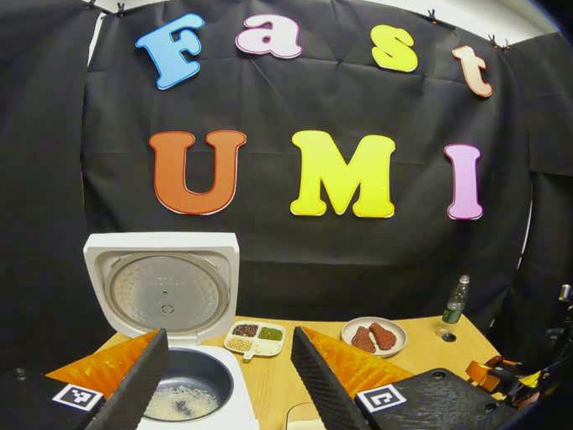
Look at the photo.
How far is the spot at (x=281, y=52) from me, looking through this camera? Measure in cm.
72.2 cm
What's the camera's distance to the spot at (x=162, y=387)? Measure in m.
0.358 m
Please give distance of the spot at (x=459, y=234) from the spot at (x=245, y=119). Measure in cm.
84.2 cm
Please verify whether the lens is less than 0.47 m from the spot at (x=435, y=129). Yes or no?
no
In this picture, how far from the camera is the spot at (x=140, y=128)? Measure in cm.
73.3 cm
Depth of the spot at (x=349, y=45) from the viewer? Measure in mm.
714 mm
